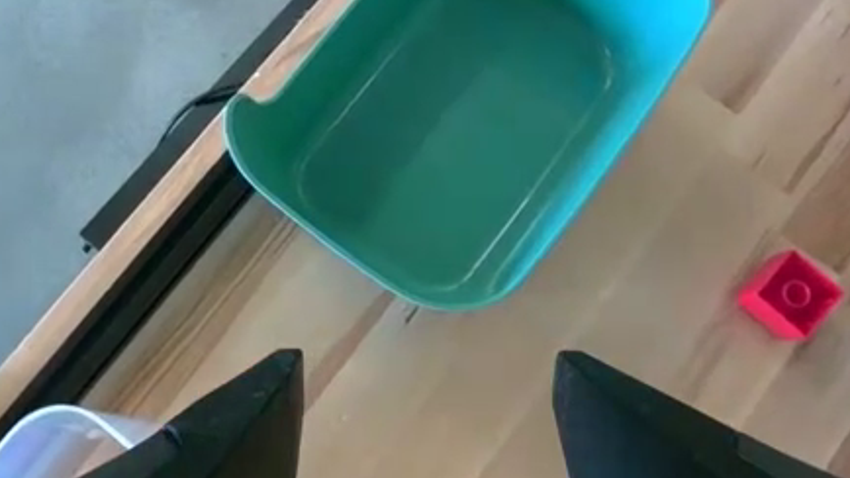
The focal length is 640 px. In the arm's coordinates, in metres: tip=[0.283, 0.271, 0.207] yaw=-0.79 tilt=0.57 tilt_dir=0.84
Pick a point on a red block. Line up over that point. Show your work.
Red block: at (790, 296)
Going straight down, the gripper lands at: (420, 403)
Error right in the image ≈ 0.185 m
Error up in the image ≈ 0.052 m
Image right, in the arm's axes = (cos(yaw), sin(yaw)) = (cos(-0.79), sin(-0.79)) = (0.704, -0.710)
Image up, in the arm's axes = (-sin(yaw), cos(yaw)) = (0.710, 0.704)
Move = error right × image right + error up × image up = 0.185 × (0.704, -0.710) + 0.052 × (0.710, 0.704) = (0.167, -0.095) m
Target = tip + move = (0.283, 0.271) + (0.167, -0.095) = (0.450, 0.176) m
Distance to move = √(0.167² + (-0.095)²) = 0.192 m
Lined up already (within 0.02 m)? 0.192 ≥ 0.02, so no
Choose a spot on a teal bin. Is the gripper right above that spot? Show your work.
Teal bin: at (431, 145)
Going straight down, the gripper lands at: (420, 403)
Error right in the image ≈ 0.007 m
Error up in the image ≈ 0.135 m
Image right, in the arm's axes = (cos(yaw), sin(yaw)) = (cos(-0.79), sin(-0.79)) = (0.704, -0.710)
Image up, in the arm's axes = (-sin(yaw), cos(yaw)) = (0.710, 0.704)
Move = error right × image right + error up × image up = 0.007 × (0.704, -0.710) + 0.135 × (0.710, 0.704) = (0.101, 0.090) m
Target = tip + move = (0.283, 0.271) + (0.101, 0.090) = (0.384, 0.361) m
Distance to move = √(0.101² + 0.090²) = 0.135 m
Lined up (within 0.02 m)? 0.135 ≥ 0.02, so no
